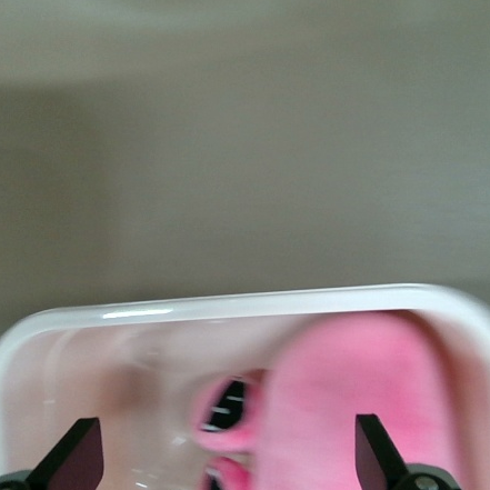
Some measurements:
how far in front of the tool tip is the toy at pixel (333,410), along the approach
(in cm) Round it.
11 cm ahead.
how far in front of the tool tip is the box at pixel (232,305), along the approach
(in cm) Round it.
10 cm ahead.
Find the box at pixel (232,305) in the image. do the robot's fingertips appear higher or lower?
The robot's fingertips are lower in the image.
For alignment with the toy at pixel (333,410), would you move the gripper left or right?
Right!
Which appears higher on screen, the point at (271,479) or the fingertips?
The fingertips are higher in the shot.
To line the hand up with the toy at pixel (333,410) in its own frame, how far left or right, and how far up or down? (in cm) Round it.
The gripper should go 6 cm to the right and 5 cm down.
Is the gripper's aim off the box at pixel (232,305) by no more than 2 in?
yes
